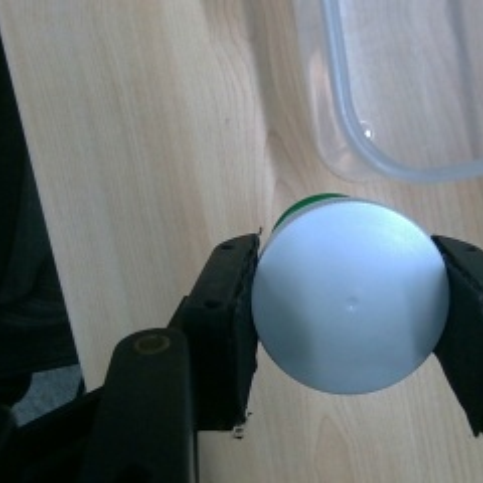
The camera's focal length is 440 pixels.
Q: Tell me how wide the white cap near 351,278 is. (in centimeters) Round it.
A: I'd estimate 4 centimeters.
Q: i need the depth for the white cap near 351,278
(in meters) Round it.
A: I'd say 0.08 meters.
